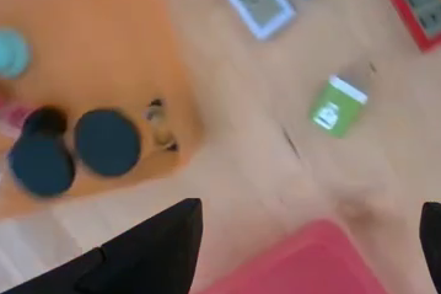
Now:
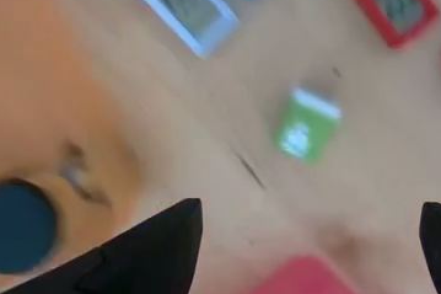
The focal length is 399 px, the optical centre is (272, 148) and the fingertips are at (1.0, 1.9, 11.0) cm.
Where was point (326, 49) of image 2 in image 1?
[364, 46]
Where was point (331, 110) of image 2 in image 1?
[360, 96]
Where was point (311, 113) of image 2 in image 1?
[342, 97]
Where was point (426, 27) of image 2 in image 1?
out of view
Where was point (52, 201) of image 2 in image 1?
[138, 128]
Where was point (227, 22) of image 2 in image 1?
[287, 16]
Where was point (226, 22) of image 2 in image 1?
[286, 16]
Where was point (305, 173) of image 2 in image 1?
[334, 148]
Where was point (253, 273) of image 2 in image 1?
[281, 229]
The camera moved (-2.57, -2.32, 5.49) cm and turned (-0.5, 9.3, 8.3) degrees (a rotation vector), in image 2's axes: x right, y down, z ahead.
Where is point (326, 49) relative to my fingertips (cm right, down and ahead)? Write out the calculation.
Match in image 1: (364, 46)
Lens distortion: small
With the camera's turn undone = (364, 46) rotated by (0.5, -9.3, -8.3) degrees = (283, 37)
Disparity in x = 283 - 326 = -43 px
Pixels from centre = 283 - 272 = 11 px
Depth = (focal length · move right - pixels from centre · move ahead) / disparity = (399 · (-2.57) - 11 · 5.49) / (-43) = (-1025.43 - 60.39) / (-43) = -1085.82 / (-43) = 25.3 cm
Right of the camera = (x - centre x) · depth / focal length = (326 - 272) · 25.3 / 399 = 3.4 cm
Down from the camera = (y - centre y) · depth / focal length = (49 - 148) · 25.3 / 399 = -6.3 cm
Offset = (right, down, depth) - fingertips = (3.4, -6.3, 25.3) - (1.0, 1.9, 11.0) = (2.4, -8.2, 14.3) cm
Would closing now pinch that exact spot? no
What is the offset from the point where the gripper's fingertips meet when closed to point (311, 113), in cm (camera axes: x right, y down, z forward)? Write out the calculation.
Match in image 1: (342, 97)
Lens distortion: small
With the camera's turn undone = (342, 97) rotated by (0.5, -9.3, -8.3) degrees = (269, 89)
Disparity in x = 269 - 311 = -42 px
Pixels from centre = 269 - 272 = -3 px
Depth = (focal length · move right - pixels from centre · move ahead) / disparity = (399 · (-2.57) - (-3) · 5.49) / (-42) = (-1025.43 - (-16.47)) / (-42) = -1008.96 / (-42) = 24.0 cm
Right of the camera = (x - centre x) · depth / focal length = (311 - 272) · 24.0 / 399 = 2.3 cm
Down from the camera = (y - centre y) · depth / focal length = (113 - 148) · 24.0 / 399 = -2.1 cm
Offset = (right, down, depth) - fingertips = (2.3, -2.1, 24.0) - (1.0, 1.9, 11.0) = (1.3, -4.0, 13.0) cm
Would closing now pinch that exact spot? no
